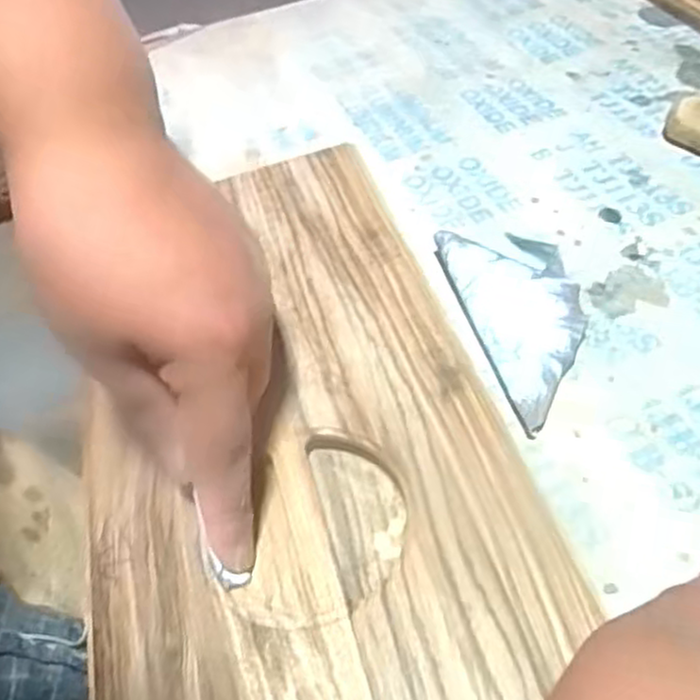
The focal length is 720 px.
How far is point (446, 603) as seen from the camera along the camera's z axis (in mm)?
223

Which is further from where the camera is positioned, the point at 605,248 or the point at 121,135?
the point at 605,248

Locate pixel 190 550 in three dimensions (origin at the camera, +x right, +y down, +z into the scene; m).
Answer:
(-0.055, 0.069, 0.249)

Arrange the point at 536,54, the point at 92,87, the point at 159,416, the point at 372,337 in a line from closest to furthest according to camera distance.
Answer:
the point at 92,87 → the point at 159,416 → the point at 372,337 → the point at 536,54

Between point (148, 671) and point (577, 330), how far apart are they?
20.9 cm

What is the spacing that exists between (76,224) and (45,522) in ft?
0.601

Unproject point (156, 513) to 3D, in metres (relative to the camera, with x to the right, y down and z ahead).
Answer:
(-0.070, 0.059, 0.260)

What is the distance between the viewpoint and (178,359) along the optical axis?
0.702 ft

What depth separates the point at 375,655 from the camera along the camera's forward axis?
21.6 centimetres

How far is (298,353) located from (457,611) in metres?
0.125

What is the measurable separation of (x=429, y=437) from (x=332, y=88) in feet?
1.018

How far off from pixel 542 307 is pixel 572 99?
0.700ft

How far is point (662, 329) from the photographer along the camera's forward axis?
0.318 m

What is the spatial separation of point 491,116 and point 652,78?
0.112 meters

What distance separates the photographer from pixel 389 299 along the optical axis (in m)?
0.313

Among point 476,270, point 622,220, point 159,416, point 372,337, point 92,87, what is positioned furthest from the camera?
point 622,220

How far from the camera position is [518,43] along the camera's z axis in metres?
0.516

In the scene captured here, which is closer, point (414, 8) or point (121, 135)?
point (121, 135)

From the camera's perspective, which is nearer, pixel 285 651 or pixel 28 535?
pixel 285 651

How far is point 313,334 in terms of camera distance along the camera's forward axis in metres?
0.306

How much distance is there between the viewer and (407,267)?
32.6 cm

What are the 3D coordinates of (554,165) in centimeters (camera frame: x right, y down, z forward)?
(11.5, -10.4, 40.6)

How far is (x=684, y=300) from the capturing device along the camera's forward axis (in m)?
0.327
